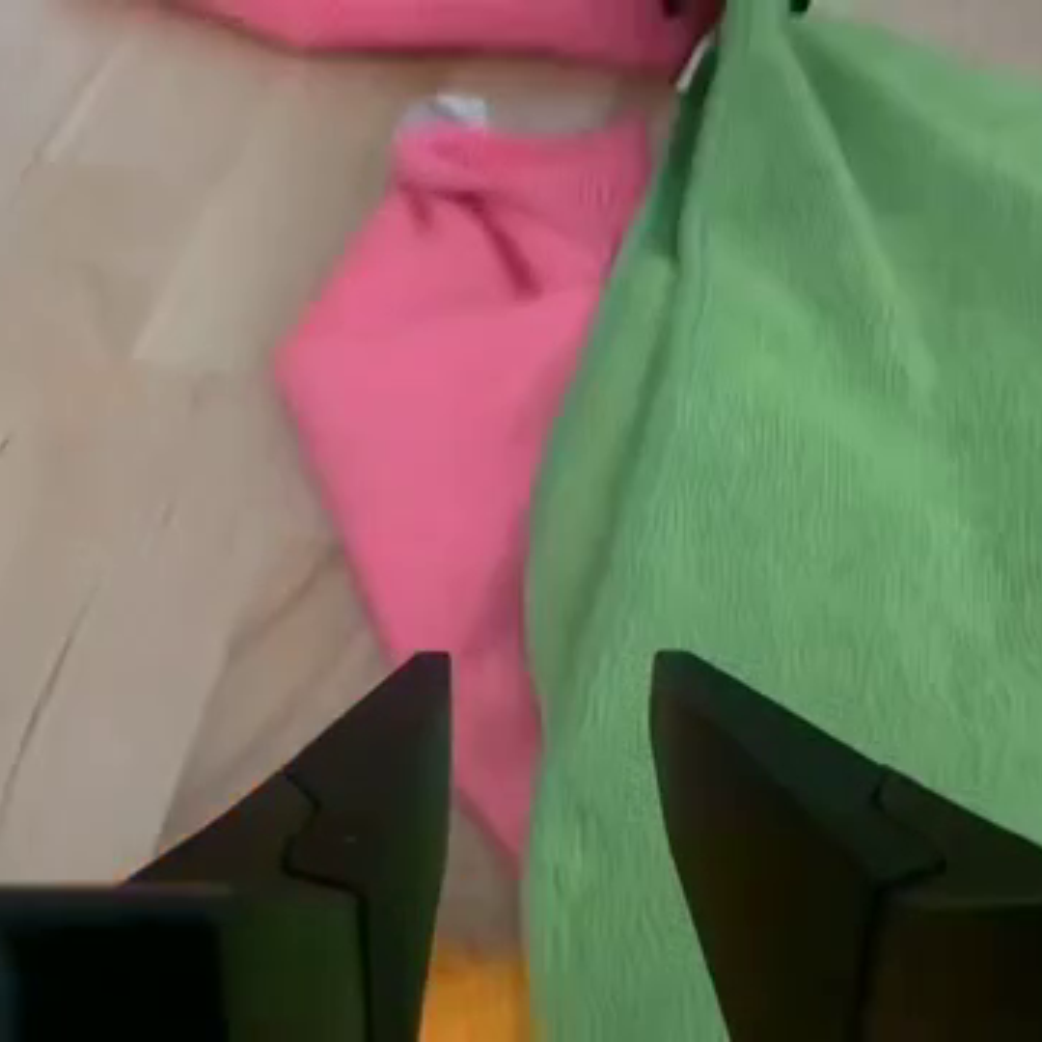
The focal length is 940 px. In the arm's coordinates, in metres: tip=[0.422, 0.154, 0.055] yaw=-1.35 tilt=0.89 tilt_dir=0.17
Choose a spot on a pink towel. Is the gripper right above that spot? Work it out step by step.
Pink towel: pixel (429, 357)
Spot straight below the gripper: (523, 798)
Offset right in the image: about -0.017 m
Offset up in the image: about 0.091 m
Image right, in the arm's axes = (cos(yaw), sin(yaw)) = (cos(-1.35), sin(-1.35)) = (0.219, -0.976)
Image up, in the arm's axes = (-sin(yaw), cos(yaw)) = (0.976, 0.219)
Move = offset right * image right + offset up * image up = -0.017 * (0.219, -0.976) + 0.091 * (0.976, 0.219) = (0.085, 0.037) m
New position = tip + move = (0.422, 0.154) + (0.085, 0.037) = (0.507, 0.191) m
Distance to move = sqrt(0.085^2 + 0.037^2) = 0.093 m
Lined up (within 0.02 m)? 0.093 >= 0.02, so no
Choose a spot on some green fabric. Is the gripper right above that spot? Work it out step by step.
Green fabric: pixel (976, 473)
Spot straight below the gripper: (523, 798)
Offset right in the image: about 0.095 m
Offset up in the image: about 0.068 m
Image right, in the arm's axes = (cos(yaw), sin(yaw)) = (cos(-1.35), sin(-1.35)) = (0.219, -0.976)
Image up, in the arm's axes = (-sin(yaw), cos(yaw)) = (0.976, 0.219)
Move = offset right * image right + offset up * image up = 0.095 * (0.219, -0.976) + 0.068 * (0.976, 0.219) = (0.087, -0.078) m
New position = tip + move = (0.422, 0.154) + (0.087, -0.078) = (0.509, 0.076) m
Distance to move = sqrt(0.087^2 + (-0.078)^2) = 0.117 m
Lined up (within 0.02 m)? 0.117 >= 0.02, so no
